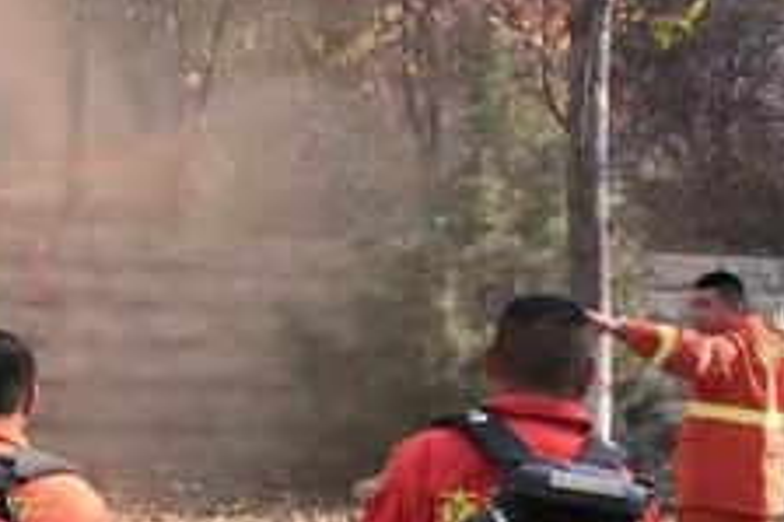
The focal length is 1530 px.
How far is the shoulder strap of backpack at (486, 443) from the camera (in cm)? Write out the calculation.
Opposite edges: (447, 414), (521, 468)
Real size: about 17.6 cm
Size in the image = sqrt((521 - 447)^2 + (468 - 414)^2) = 92 px
Distance = focal length * real size / size in the image = 1530 * 17.6 / 92 = 292.7 cm
